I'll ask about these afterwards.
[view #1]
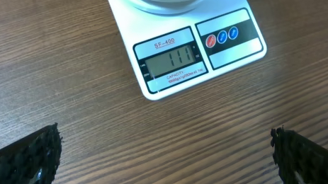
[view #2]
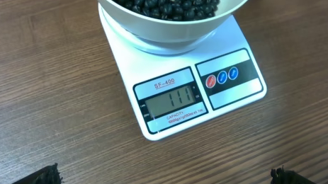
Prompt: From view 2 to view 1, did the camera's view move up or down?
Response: down

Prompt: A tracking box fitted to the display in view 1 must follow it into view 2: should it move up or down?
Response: down

